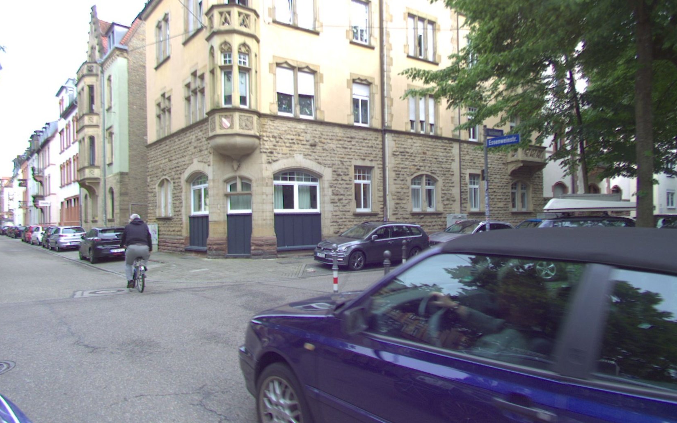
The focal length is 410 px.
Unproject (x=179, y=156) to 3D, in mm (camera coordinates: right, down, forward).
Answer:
(-7054, -2386, 18139)

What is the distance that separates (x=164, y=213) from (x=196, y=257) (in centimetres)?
436

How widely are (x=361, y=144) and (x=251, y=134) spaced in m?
5.20

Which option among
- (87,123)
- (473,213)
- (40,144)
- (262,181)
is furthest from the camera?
(40,144)

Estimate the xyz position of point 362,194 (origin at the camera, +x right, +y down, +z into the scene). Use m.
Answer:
(1.05, -0.73, 18.21)

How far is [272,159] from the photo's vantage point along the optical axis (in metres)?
15.7

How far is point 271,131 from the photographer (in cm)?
1561

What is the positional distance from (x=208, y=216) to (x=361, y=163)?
6.79 meters

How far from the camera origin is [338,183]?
17306 millimetres

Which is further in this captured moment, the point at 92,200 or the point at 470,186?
the point at 92,200

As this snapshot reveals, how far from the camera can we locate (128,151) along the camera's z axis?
85.6ft

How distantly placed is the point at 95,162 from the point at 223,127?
750 inches

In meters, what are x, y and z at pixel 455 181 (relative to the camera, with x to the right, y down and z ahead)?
(6.05, -1.52, 21.14)

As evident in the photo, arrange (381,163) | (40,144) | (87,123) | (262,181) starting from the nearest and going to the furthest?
(262,181) → (381,163) → (87,123) → (40,144)

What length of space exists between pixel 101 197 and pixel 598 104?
95.5ft

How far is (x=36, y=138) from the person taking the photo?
56.5 metres

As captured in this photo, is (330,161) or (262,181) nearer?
(262,181)

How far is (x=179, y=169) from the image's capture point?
18.0 metres

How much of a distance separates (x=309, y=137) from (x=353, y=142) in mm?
2143

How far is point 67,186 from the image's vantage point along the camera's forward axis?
129 ft

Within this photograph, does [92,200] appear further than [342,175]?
Yes

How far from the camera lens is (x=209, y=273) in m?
12.6

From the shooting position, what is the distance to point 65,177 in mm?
40232
